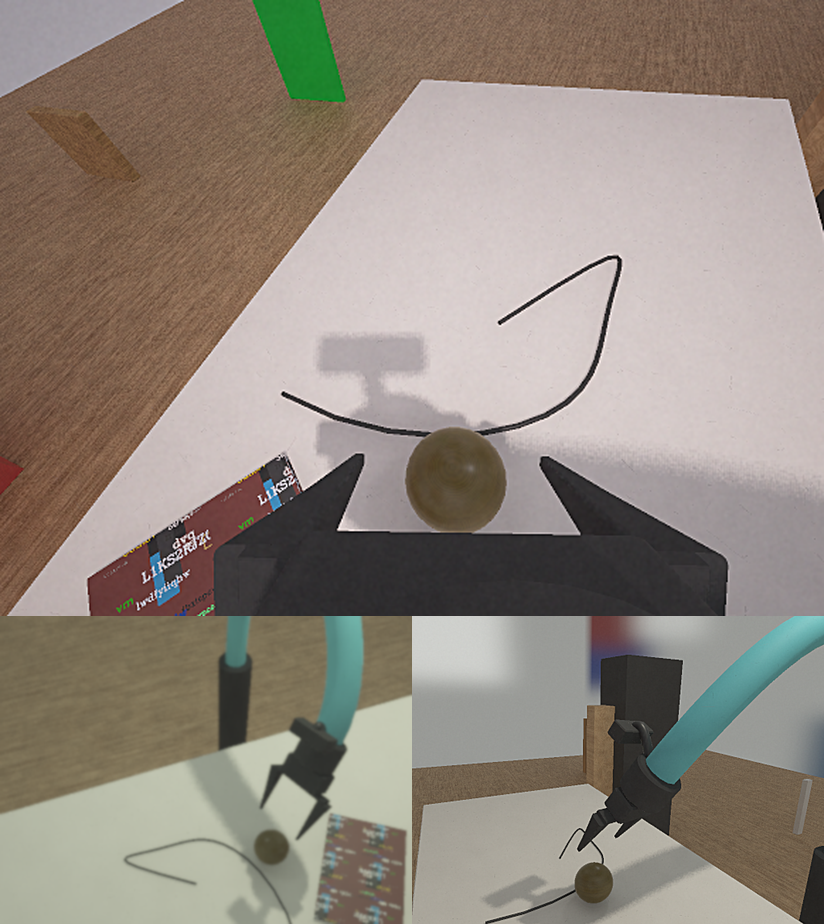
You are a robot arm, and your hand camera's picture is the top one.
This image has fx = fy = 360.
**how much do i slide the jaws over and up or down so they're lined up on the ball
A: right 4 millimeters / down 26 millimeters
B: right 4 millimeters / up 26 millimeters**
A

**Sideways distance, fingertips to the book?
A: left 183 millimeters
B: right 183 millimeters**
A

**Is the ball still farther away than 60 millimeters along the line the tool tip is pointing?
A: Yes
B: No**
B

